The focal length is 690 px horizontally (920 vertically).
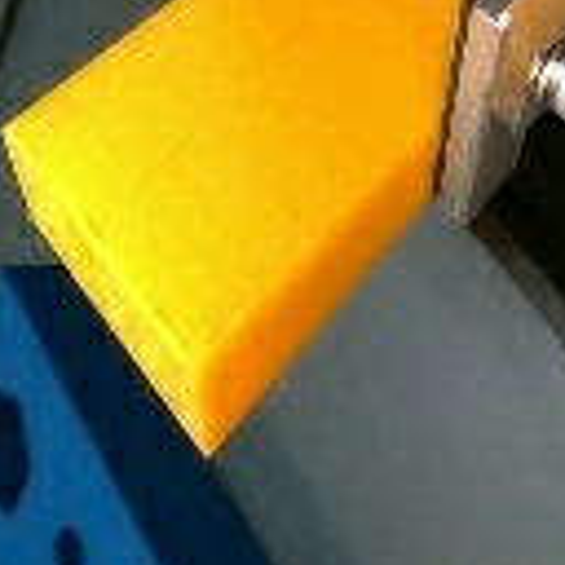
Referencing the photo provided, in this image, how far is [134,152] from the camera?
0.126 m

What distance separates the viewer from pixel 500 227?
0.568 ft

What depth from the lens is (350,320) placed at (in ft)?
0.879

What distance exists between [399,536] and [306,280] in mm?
161

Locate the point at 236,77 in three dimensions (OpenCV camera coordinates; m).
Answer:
(-0.009, -0.030, 0.135)

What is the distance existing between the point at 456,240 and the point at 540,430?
0.055 m

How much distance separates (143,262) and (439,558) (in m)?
0.173

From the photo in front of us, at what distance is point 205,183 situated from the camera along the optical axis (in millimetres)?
123

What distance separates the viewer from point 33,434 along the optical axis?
304mm

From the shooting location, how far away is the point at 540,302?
0.164 metres

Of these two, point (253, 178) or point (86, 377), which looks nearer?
point (253, 178)

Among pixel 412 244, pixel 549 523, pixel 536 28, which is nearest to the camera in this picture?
pixel 536 28

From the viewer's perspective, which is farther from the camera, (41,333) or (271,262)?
(41,333)

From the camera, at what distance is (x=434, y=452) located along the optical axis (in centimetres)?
24.9

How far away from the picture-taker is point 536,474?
0.227 metres

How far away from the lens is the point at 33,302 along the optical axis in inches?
12.40

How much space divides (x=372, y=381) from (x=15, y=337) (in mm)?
159

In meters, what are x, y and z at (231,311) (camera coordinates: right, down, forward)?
(-0.008, 0.003, 0.112)

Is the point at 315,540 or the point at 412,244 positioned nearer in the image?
the point at 412,244

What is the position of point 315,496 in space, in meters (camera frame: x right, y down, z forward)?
(0.014, 0.063, 0.280)

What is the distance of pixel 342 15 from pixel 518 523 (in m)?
0.151

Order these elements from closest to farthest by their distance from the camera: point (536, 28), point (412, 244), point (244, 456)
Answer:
point (536, 28) → point (412, 244) → point (244, 456)
